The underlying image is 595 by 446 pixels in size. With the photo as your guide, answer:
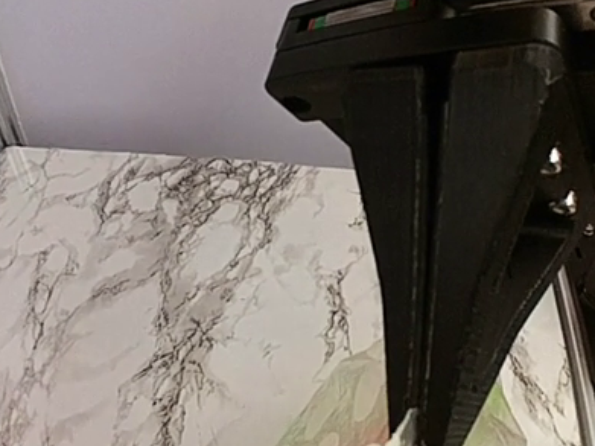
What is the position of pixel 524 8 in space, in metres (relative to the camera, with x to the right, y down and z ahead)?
(0.042, -0.041, 0.085)

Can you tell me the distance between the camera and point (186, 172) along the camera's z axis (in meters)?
0.597

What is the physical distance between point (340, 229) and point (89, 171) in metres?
0.323

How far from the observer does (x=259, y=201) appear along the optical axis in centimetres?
55.7

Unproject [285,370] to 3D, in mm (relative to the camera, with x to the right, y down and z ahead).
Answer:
(-11, 119, 407)

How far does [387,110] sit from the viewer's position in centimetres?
9.9

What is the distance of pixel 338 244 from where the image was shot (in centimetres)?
50.8

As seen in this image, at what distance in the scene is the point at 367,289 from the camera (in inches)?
18.32

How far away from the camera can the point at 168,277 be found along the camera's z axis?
482 mm

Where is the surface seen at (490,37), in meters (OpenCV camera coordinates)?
(0.035, -0.035, 0.086)

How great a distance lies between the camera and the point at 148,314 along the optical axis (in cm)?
45.0

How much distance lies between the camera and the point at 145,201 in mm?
561

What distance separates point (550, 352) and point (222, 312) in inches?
11.57

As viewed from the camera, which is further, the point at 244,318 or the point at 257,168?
the point at 257,168

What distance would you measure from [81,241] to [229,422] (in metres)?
0.265

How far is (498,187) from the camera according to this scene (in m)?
0.084

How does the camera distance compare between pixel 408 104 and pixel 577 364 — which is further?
pixel 577 364

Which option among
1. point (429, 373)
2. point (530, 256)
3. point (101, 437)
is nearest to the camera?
point (429, 373)

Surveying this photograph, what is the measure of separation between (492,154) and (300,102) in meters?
0.059

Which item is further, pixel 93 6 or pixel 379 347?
pixel 93 6

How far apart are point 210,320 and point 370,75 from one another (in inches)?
14.70

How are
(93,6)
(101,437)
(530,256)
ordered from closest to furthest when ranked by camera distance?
1. (530,256)
2. (101,437)
3. (93,6)

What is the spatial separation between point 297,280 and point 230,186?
0.158m
